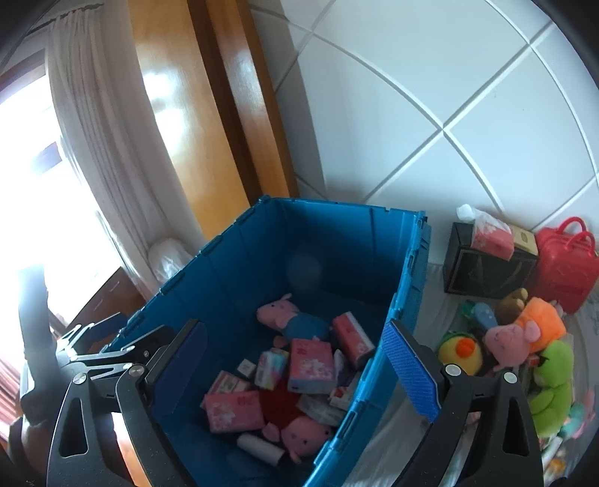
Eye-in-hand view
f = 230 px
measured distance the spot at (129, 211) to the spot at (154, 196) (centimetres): 16
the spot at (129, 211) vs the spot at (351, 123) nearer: spot at (351, 123)
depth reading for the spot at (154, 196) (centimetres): 105
